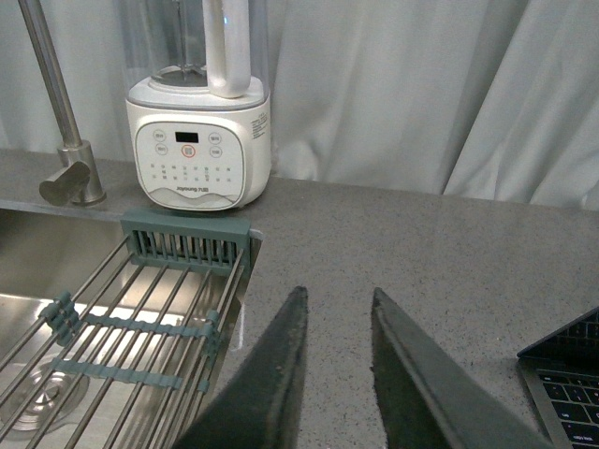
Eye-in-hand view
Let me know the depth of the grey-green drying rack seen at 123,318.
50.3 cm
Estimate depth: the tap seen at 66,140.
52.3 cm
What's the z-distance of point 21,256 from the camera?
61.7 cm
Depth estimate for point 428,86, please.
57.3 cm
I need to know if point 215,76 is closer than 30 cm to the camera.
No
